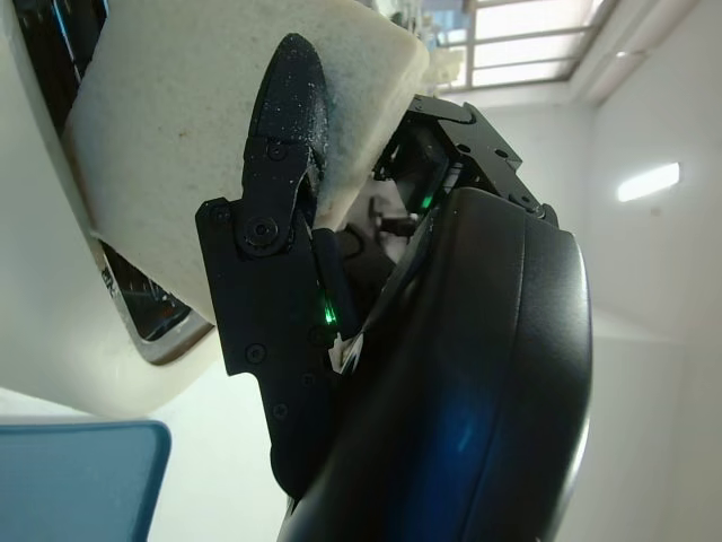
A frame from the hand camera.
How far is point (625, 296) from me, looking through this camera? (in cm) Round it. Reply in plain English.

Looking through the camera, point (625, 296) is about 302 centimeters away.

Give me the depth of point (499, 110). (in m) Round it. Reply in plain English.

From the viewpoint of this photo, point (499, 110) is 3.93 meters away.

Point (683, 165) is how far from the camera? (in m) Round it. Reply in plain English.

The depth of point (683, 165) is 2.62 meters.

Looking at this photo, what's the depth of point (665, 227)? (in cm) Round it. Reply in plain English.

From the viewpoint of this photo, point (665, 227) is 274 centimeters away.

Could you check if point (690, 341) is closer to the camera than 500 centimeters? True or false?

True.

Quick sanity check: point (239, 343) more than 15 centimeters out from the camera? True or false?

False.

